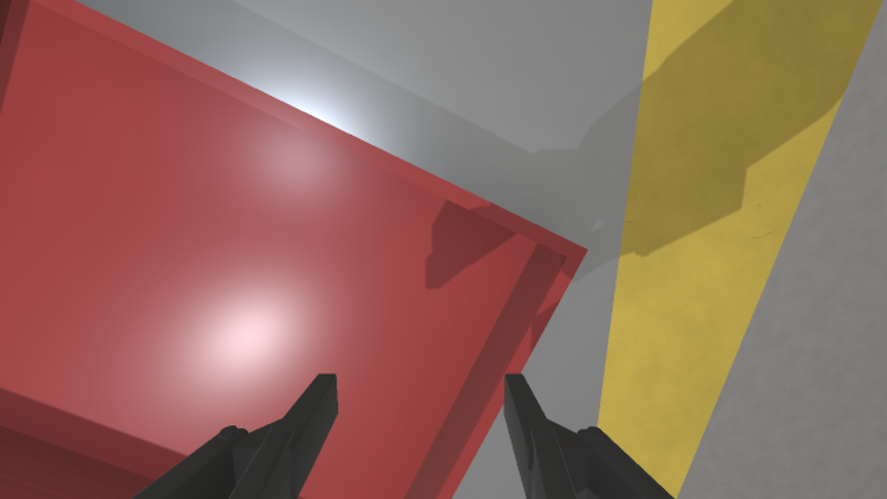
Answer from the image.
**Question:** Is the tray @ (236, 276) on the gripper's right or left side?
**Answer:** left

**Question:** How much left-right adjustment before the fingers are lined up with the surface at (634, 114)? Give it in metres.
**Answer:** right 0.116

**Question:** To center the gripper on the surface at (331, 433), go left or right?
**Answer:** left

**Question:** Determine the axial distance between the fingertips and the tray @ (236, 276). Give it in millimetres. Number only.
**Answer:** 68

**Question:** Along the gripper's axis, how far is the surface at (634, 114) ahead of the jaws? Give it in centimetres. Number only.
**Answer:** 7.9

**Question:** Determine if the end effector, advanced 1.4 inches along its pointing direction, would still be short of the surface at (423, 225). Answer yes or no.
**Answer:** Yes.

